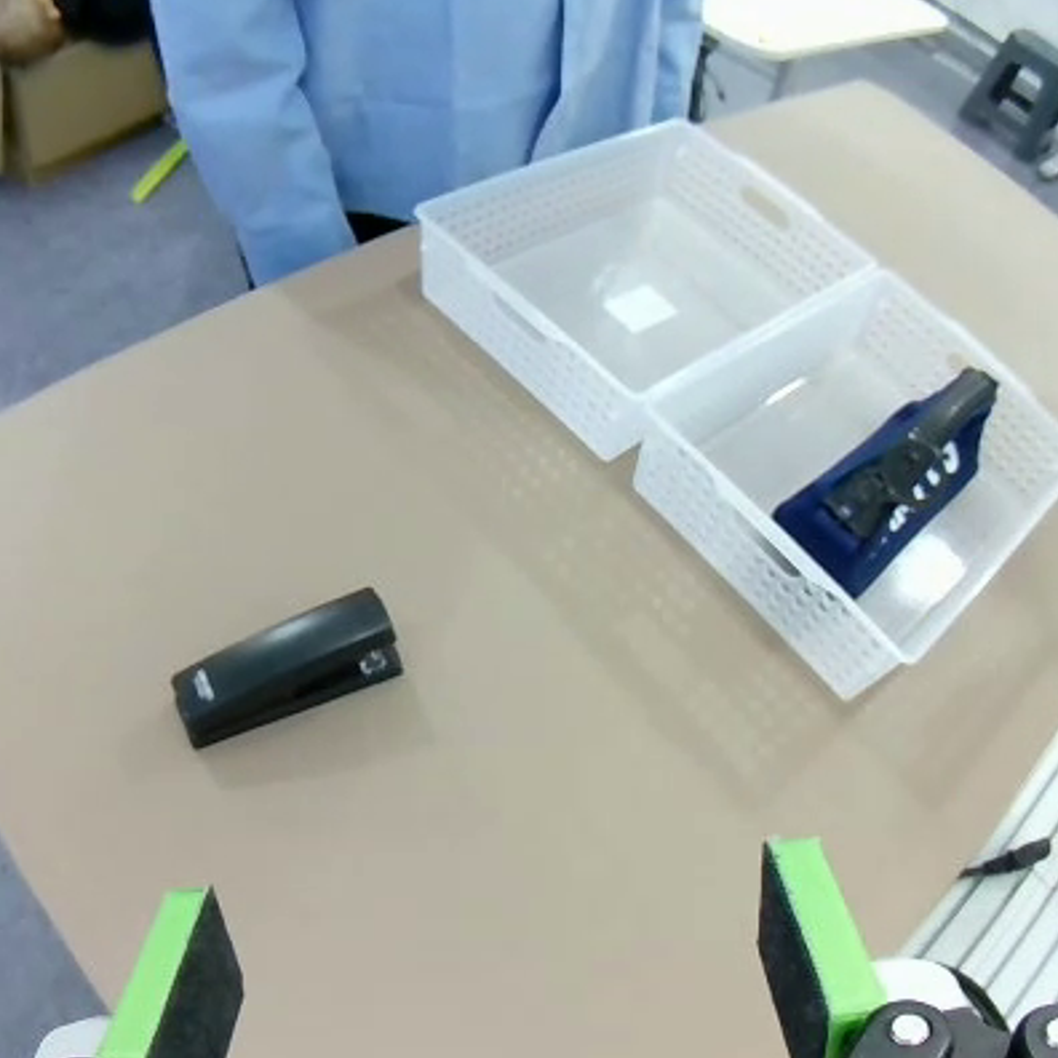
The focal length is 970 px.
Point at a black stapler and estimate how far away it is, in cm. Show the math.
Pixel: (324, 653)
Endpoints: (179, 712), (392, 627)
Size in pixels = √((392 − 179)² + (712 − 627)²) = 229 px
Physical size ≈ 11.5 cm
Distance = focal length × physical size ÷ size in pixels = 970 × 11.5 ÷ 229 = 48.7 cm
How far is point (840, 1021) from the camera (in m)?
0.09
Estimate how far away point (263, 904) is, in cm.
45.6
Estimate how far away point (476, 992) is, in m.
0.44
